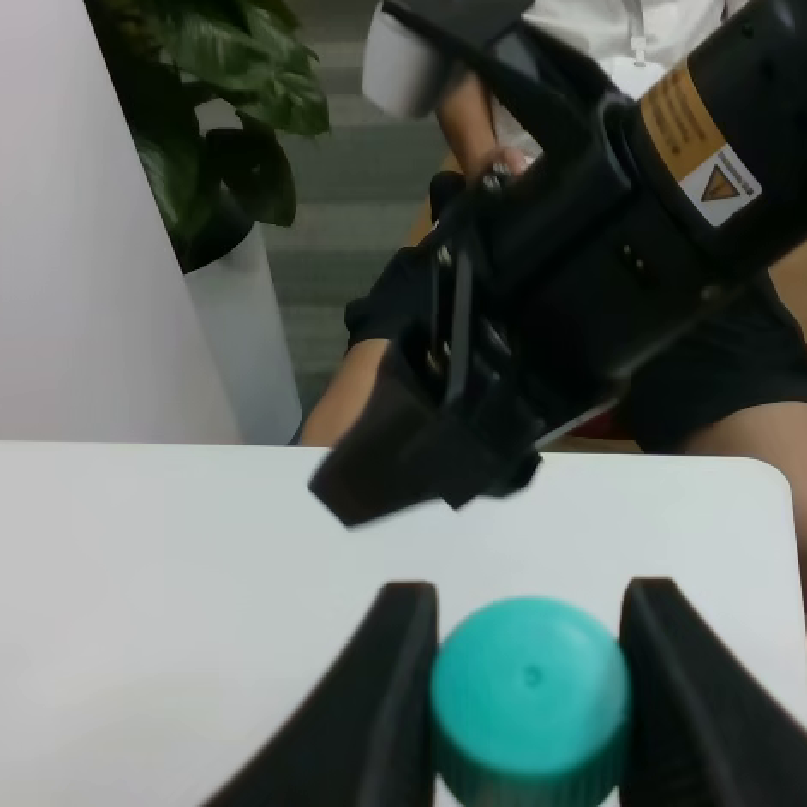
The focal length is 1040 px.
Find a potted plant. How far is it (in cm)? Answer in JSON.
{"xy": [182, 45], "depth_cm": 126.5}
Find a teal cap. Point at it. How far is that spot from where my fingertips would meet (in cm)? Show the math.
Where the fingertips would meet: pixel (532, 655), depth ≈ 12.4 cm
Teal cap: pixel (530, 677), depth ≈ 10.5 cm
Ahead = object depth - fingertip depth = 10.5 - 12.4 = -1.9 cm
Right of the fingertips ≈ -0.1 cm
Down from the fingertips ≈ -0.2 cm
Straight-line distance = √(ahead² + right² + down²) = √((-1.9)² + (-0.1)² + (-0.2)²) = 1.9 cm
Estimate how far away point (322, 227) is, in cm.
247.0
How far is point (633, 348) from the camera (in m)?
0.285
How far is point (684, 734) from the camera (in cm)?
9.0
